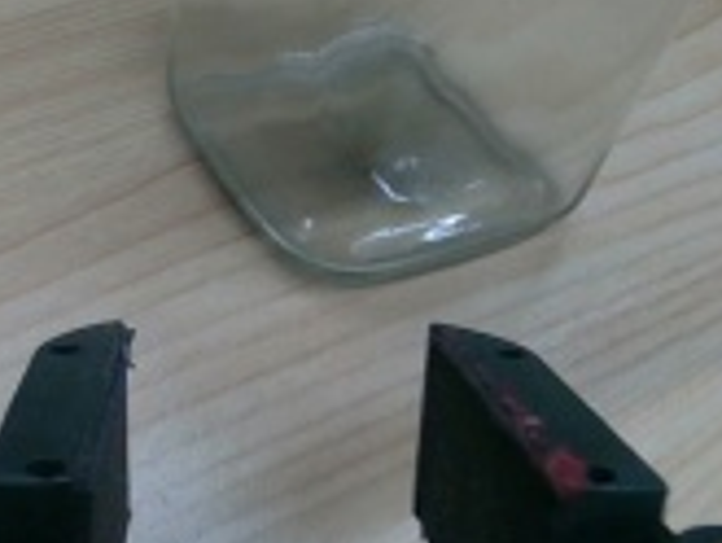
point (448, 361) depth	10 centimeters
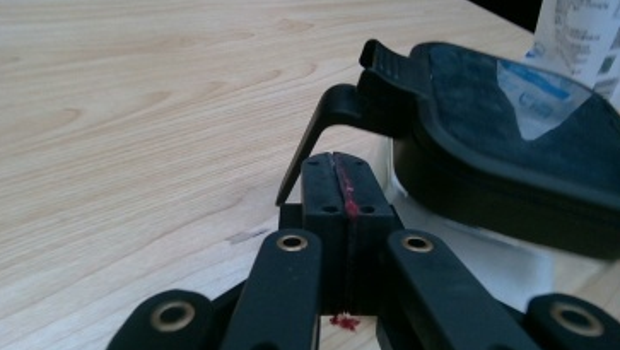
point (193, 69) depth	25 centimeters
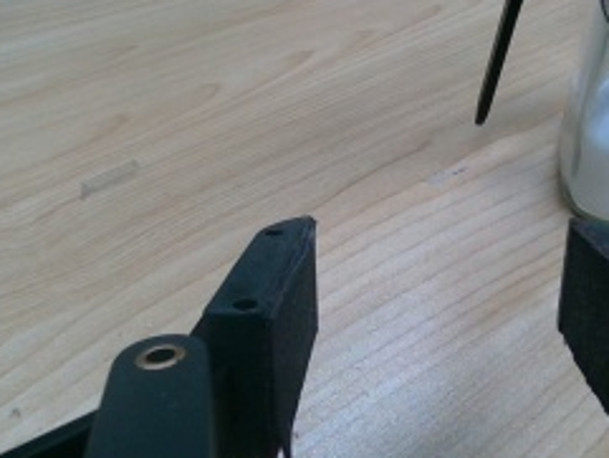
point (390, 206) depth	19 centimeters
